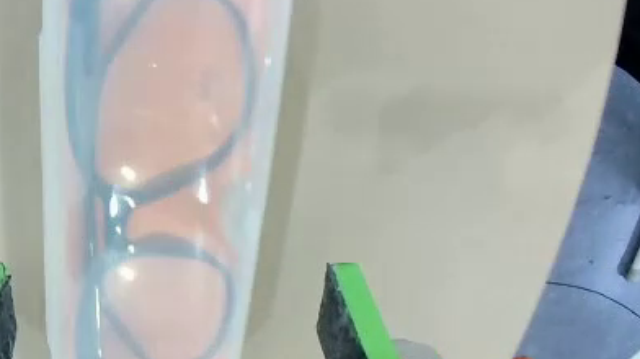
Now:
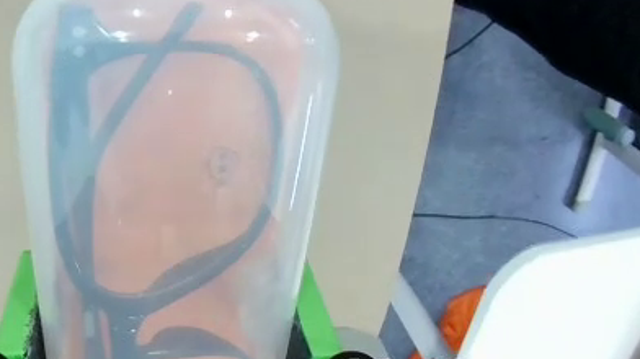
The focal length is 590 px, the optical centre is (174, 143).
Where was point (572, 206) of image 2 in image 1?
[626, 274]
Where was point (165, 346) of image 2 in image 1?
moved
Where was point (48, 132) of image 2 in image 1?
moved
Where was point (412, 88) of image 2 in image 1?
[577, 37]
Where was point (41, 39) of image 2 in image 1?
moved
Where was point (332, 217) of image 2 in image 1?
[418, 269]
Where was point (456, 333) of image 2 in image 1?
out of view
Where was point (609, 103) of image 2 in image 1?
out of view
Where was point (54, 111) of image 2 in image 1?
moved
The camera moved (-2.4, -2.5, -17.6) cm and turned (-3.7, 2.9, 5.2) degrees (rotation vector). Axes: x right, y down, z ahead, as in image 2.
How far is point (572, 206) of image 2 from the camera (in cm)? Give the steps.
Same point in image 1: (626, 274)
Lens distortion: too large to triangulate
Depth ~ 140.9 cm
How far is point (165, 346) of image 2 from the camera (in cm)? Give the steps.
Same point in image 1: it moved, so can't triangulate
Depth ~ 12.7 cm
